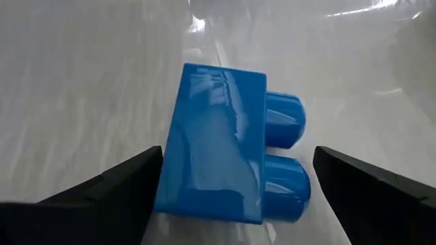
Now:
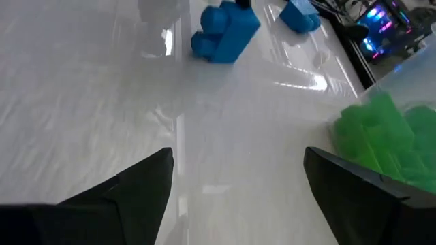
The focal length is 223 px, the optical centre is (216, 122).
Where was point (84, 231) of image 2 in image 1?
on the gripper
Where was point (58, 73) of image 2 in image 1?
[21, 37]
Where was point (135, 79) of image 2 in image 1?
[121, 18]
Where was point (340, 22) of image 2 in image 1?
out of view
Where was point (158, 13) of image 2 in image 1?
out of view
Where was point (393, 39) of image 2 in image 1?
out of view
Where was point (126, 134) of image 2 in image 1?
[119, 89]
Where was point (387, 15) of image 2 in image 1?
out of view
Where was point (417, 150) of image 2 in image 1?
out of view
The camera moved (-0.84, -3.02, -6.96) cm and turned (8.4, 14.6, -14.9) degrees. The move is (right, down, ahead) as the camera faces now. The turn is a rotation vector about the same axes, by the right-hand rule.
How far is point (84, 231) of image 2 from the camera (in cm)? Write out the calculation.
In image 1: it moves with the camera, so can't triangulate
Estimated depth ≈ 4.6 cm
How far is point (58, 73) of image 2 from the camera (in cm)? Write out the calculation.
In image 1: (21, 37)
Lens distortion: small
Corrected for the turn = (21, 37) rotated by (-8.4, -14.6, 14.9) degrees = (-53, -11)
Disparity in x = -53 - 58 = -111 px
Pixels from centre = -53 - 216 = -269 px
Depth = (focal length * move right - pixels from centre * move ahead) / disparity = (223 * (-0.84) - (-269) * (-6.96)) / (-111) = (-187.32 - 1872.24) / (-111) = -2059.56 / (-111) = 18.6 cm
